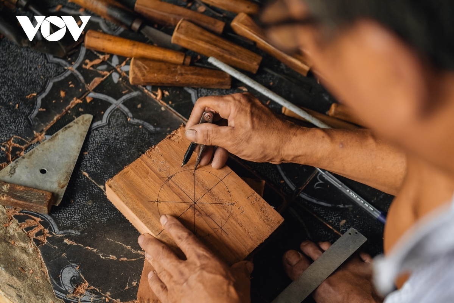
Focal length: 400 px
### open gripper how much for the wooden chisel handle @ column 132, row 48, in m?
Something like 0.023 meters.

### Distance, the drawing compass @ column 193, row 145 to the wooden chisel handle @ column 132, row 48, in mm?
Around 200 millimeters, point to point.

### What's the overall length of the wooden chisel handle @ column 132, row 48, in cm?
It comes to about 14.6 centimeters.

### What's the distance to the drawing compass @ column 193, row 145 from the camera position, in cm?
About 42.3 centimeters from the camera.

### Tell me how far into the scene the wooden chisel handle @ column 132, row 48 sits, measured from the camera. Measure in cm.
Roughly 53.9 centimeters.

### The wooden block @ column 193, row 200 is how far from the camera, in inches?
About 16.3 inches.

